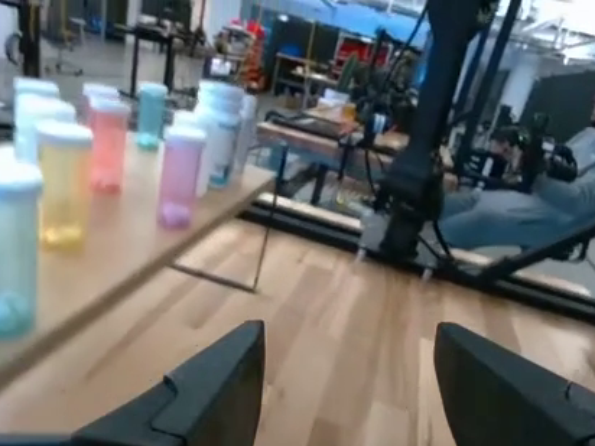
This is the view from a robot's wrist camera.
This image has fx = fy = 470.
jaws-to-pink bottle at (187, 139) translation: Left 0.090 meters; up 0.030 meters; forward 0.196 meters
the yellow bottle at (64, 137) lateral offset from jaws: Left 0.131 meters
Own-frame vertical end effector shift toward the yellow bottle at (64, 137): Up
